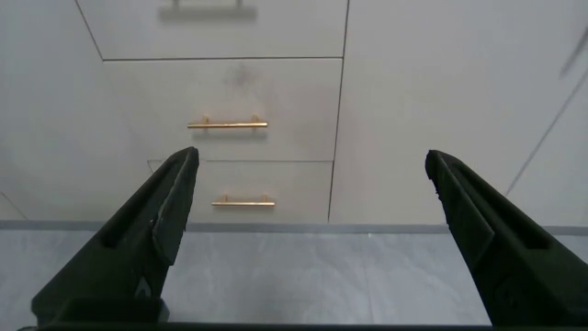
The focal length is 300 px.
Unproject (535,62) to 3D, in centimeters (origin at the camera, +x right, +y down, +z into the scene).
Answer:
(41.5, -17.3, 50.3)

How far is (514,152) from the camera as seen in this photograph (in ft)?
2.125

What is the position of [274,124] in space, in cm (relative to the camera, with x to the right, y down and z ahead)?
(-3.6, -7.8, 59.8)

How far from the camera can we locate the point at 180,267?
760mm

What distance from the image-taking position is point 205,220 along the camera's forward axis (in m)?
0.840

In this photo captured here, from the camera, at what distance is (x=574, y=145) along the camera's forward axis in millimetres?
634

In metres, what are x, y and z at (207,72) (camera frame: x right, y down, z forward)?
(-0.149, -0.160, 0.522)

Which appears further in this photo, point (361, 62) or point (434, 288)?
point (434, 288)

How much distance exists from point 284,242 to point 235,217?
6.05 inches

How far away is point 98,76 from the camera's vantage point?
1.745 ft

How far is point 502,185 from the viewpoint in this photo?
0.724 metres

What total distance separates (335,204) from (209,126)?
38.3cm

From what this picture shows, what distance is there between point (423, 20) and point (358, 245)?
0.547 m

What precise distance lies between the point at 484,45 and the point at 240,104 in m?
0.429

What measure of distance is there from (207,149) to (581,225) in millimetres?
1054

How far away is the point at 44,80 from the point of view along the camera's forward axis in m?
0.540

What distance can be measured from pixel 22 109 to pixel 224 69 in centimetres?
42.8

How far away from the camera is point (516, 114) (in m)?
0.576

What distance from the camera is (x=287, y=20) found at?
0.459 meters

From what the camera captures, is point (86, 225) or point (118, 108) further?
point (86, 225)

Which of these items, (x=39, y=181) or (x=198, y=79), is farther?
(x=39, y=181)
